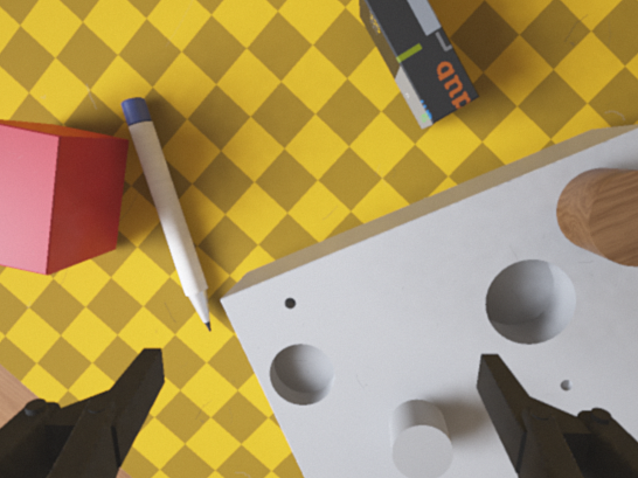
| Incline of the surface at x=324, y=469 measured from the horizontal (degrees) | 0 |
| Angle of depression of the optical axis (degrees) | 79 |
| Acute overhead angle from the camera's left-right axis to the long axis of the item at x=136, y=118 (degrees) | 74 |
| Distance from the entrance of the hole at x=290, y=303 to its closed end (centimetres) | 1 |
